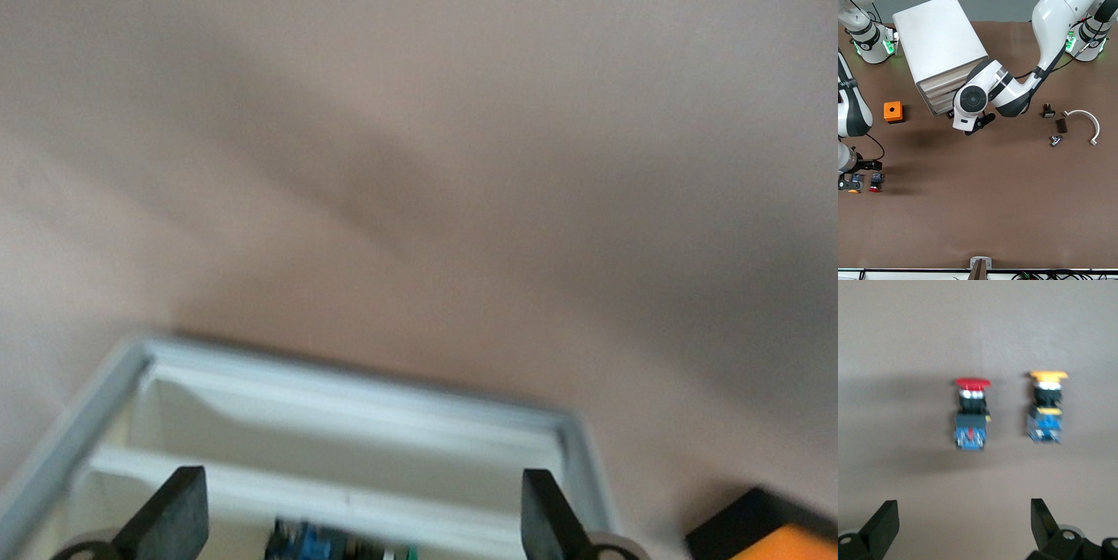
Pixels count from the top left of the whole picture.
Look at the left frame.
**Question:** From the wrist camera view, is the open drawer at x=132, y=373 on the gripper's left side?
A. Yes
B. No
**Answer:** A. Yes

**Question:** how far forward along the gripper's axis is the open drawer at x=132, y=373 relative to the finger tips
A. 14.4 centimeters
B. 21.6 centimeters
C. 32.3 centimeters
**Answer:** A. 14.4 centimeters

